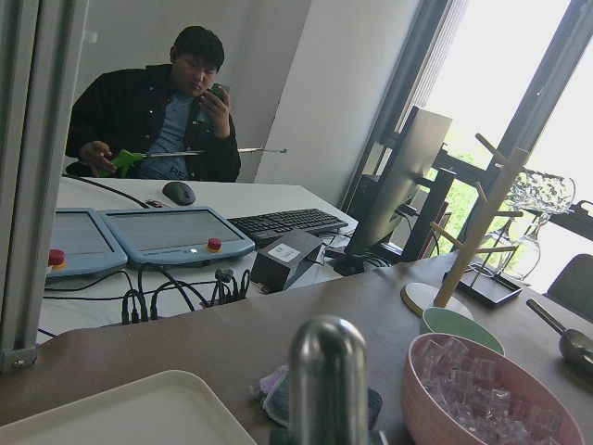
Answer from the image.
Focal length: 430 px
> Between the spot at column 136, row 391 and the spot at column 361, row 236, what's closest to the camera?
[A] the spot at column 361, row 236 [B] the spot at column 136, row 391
[B] the spot at column 136, row 391
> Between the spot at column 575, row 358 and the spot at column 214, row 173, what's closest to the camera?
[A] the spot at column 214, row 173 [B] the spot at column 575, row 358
[B] the spot at column 575, row 358
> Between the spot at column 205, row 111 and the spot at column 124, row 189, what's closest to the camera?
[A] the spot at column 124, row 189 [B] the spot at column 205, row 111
[A] the spot at column 124, row 189
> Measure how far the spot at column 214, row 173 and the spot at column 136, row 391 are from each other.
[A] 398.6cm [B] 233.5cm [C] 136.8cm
[C] 136.8cm
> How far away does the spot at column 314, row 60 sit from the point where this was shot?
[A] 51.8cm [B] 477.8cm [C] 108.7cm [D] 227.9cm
[D] 227.9cm
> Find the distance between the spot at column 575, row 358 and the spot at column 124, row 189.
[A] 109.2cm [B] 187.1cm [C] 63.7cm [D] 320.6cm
[A] 109.2cm
